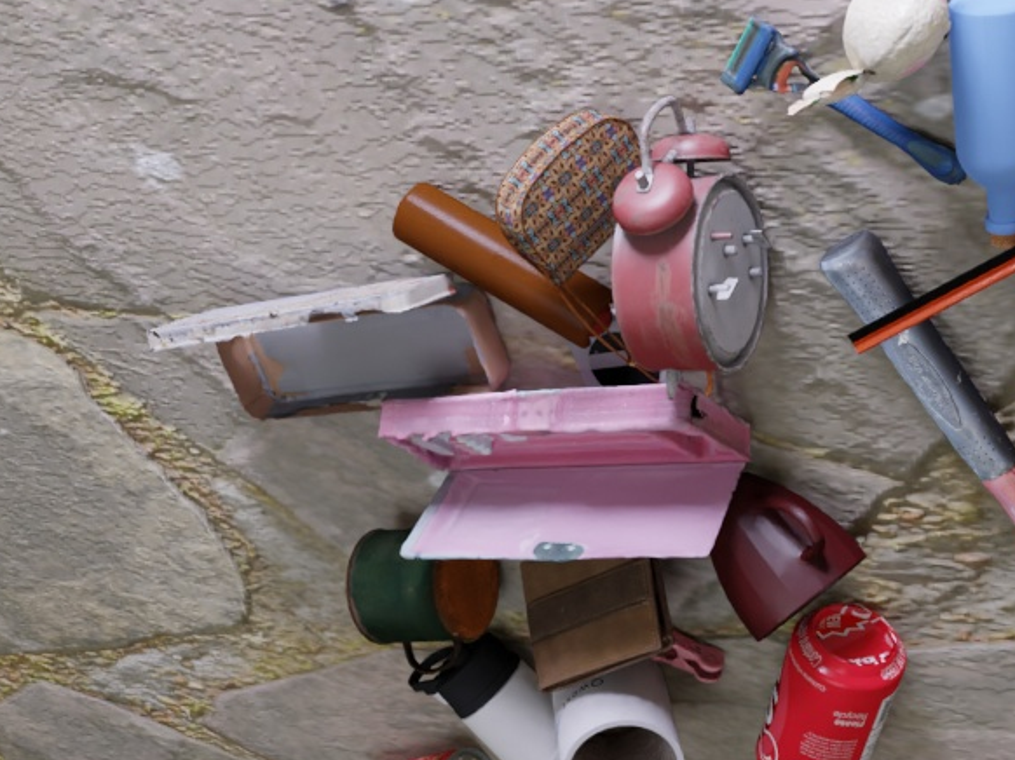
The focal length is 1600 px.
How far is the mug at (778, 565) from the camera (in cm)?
99.0
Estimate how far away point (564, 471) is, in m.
0.961
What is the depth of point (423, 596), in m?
1.111
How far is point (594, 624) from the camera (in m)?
1.079
